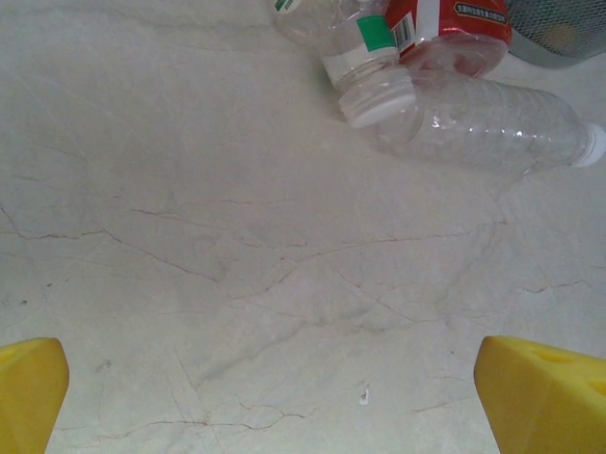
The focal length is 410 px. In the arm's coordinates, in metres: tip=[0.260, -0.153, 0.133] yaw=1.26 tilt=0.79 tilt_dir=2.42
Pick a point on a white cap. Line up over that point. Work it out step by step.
White cap: at (596, 150)
Spot straight below the gripper: (178, 335)
Error right in the picture ~ 0.262 m
Error up in the picture ~ 0.114 m
Picture right, in the arm's axes = (cos(yaw), sin(yaw)) = (cos(1.26), sin(1.26)) = (0.306, 0.952)
Picture up, in the arm's axes = (-sin(yaw), cos(yaw)) = (-0.952, 0.306)
Move = error right * picture right + error up * picture up = 0.262 * (0.306, 0.952) + 0.114 * (-0.952, 0.306) = (-0.028, 0.284) m
Target = tip + move = (0.260, -0.153) + (-0.028, 0.284) = (0.232, 0.131) m
Length of the move = sqrt((-0.028)**2 + 0.284**2) = 0.285 m
Lined up already (within 0.02 m)? 0.285 >= 0.02, so no
